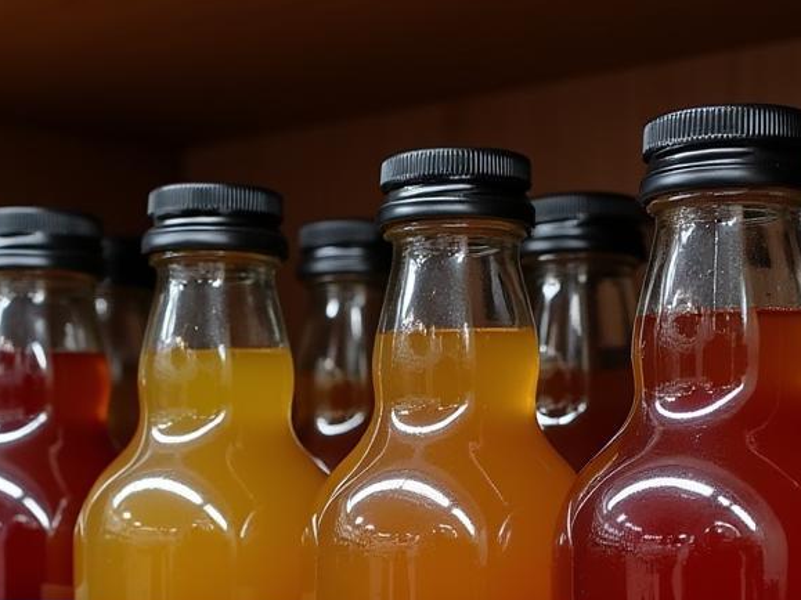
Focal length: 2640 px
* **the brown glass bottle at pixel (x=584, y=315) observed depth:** 69.5 cm
